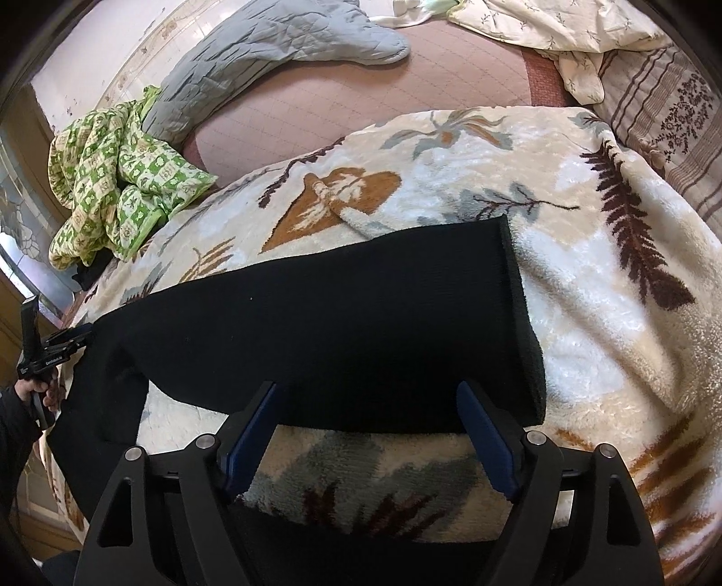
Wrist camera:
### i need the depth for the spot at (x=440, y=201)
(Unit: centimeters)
Looks like 19.1 cm.

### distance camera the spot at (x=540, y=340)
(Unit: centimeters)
Roughly 11.1 cm.

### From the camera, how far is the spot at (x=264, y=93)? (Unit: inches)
Depth: 13.6 in.

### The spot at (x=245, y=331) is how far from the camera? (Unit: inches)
Roughly 6.2 in.

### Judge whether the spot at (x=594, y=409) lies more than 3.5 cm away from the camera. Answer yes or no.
Yes.

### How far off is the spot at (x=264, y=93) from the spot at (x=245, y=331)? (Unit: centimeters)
Close to 44.1 cm.

